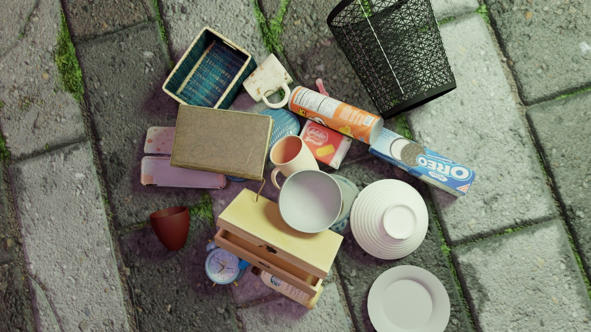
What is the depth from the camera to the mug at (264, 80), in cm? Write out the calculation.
Edges: (284, 67), (253, 99)
Actual size parallel to the image plane ≈ 10.4 cm
Apparent size = √((284 − 253)² + (99 − 67)²) = 45 px
Focal length ≈ 420 px
Depth = focal length × actual size / apparent size = 420 × 10.4 / 45 = 97.1 cm
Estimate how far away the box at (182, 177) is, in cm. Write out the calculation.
Edges: (140, 177), (226, 177)
Actual size parallel to the image plane ≈ 20.6 cm
Apparent size = 226 − 140 = 86 px
Depth = focal length × actual size / apparent size = 420 × 20.6 / 86 = 100.6 cm
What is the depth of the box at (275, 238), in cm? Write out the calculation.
Edges: (220, 213), (330, 268)
Actual size parallel to the image plane ≈ 26.3 cm
Apparent size = √((330 − 220)² + (268 − 213)²) = 123 px
Depth = focal length × actual size / apparent size = 420 × 26.3 / 123 = 89.8 cm
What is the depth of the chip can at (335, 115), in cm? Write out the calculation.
Edges: (289, 97), (380, 132)
Actual size parallel to the image plane ≈ 21.8 cm
Apparent size = √((380 − 289)² + (132 − 97)²) = 97 px
Depth = focal length × actual size / apparent size = 420 × 21.8 / 97 = 94.4 cm
